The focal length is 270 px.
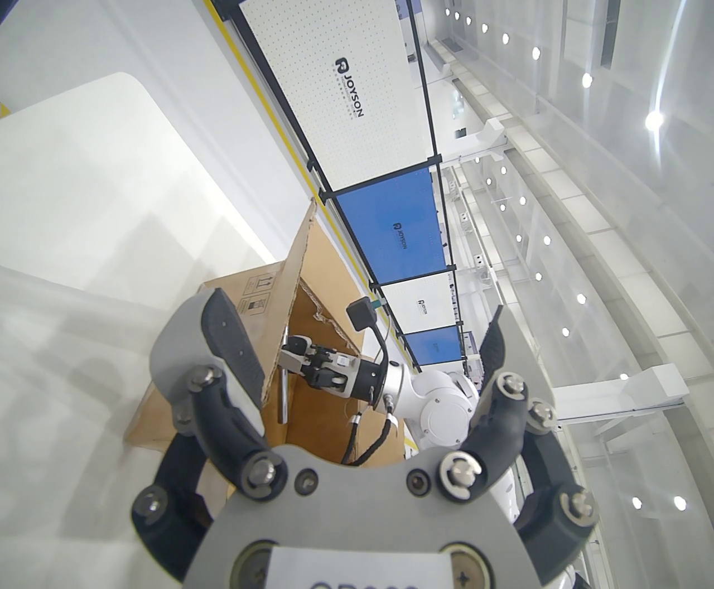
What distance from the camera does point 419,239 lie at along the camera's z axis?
10.137 ft

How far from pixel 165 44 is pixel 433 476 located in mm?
1885

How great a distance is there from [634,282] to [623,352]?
1216 millimetres

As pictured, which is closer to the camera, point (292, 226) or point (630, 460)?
point (292, 226)

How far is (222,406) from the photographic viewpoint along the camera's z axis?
0.241 ft

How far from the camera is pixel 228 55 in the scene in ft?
5.235

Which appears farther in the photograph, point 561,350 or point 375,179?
point 561,350

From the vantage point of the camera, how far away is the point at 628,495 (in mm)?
4386

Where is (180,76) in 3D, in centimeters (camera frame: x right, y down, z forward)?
(-88.6, -105.6, 120.2)

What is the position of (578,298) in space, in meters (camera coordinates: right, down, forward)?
(4.293, 0.078, 5.164)

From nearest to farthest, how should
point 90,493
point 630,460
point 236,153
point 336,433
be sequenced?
point 90,493 → point 336,433 → point 236,153 → point 630,460

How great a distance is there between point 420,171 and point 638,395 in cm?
511.2

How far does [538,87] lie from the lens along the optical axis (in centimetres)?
529.1

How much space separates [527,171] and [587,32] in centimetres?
273.8

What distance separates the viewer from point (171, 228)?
1.290ft

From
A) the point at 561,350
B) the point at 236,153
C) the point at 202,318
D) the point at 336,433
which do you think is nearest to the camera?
the point at 202,318

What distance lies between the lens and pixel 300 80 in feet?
6.199

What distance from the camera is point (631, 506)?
428.3 cm

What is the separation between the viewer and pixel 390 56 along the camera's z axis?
177.4cm

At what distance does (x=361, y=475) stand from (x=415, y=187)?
2.779 m

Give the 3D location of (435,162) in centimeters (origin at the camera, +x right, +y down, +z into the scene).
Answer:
(64.3, -119.0, 236.0)

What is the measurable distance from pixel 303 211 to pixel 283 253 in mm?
592

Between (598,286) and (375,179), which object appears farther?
(598,286)
